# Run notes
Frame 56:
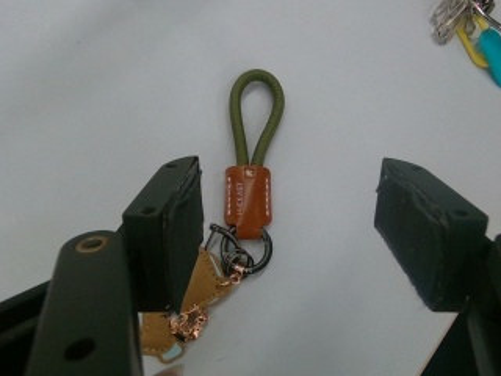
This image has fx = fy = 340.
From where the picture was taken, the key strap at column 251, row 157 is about 202 mm away.
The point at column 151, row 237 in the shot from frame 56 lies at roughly 78 mm from the camera.
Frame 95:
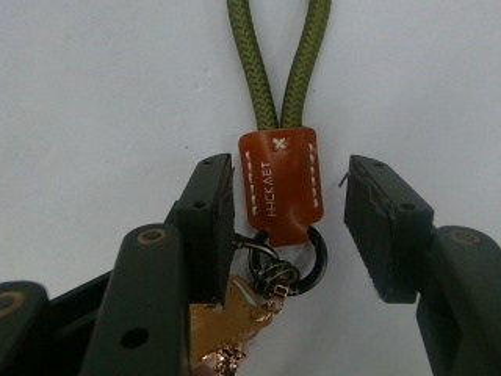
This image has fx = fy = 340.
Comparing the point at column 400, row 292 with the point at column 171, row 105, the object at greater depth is the point at column 171, row 105.
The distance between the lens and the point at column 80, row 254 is 125 mm.
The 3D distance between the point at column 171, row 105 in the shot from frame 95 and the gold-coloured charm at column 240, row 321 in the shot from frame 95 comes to 79 mm.
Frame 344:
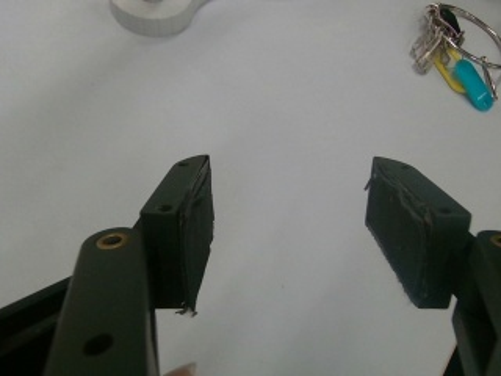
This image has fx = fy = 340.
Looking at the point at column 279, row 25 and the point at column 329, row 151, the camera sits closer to the point at column 329, row 151.
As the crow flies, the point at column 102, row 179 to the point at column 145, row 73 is 80 mm.
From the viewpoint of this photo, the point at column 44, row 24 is 232 mm away.
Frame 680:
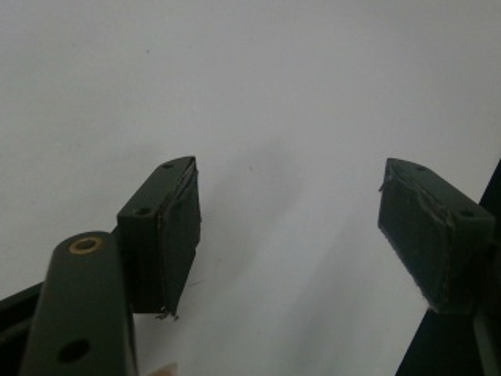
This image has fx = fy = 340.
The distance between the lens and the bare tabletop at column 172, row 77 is 146 mm.
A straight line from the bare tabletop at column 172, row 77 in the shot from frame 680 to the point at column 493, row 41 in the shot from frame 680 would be 215 mm long.
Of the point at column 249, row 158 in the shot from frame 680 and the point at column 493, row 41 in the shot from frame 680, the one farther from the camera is the point at column 493, row 41 in the shot from frame 680.
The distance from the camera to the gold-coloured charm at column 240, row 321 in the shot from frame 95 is 120 mm.
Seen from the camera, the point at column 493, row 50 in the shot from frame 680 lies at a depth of 215 mm.
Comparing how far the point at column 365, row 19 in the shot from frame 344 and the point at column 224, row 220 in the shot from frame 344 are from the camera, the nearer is the point at column 224, row 220 in the shot from frame 344.
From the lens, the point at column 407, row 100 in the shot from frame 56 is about 227 mm away.
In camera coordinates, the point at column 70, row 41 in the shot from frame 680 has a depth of 139 mm.
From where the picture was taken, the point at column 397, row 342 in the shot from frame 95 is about 132 mm away.
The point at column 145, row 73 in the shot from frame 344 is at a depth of 230 mm.
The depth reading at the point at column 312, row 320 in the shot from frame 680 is 133 mm.
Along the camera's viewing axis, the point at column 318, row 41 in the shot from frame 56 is 230 mm out.
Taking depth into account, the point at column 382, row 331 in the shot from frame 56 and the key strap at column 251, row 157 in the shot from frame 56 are 123 mm apart.
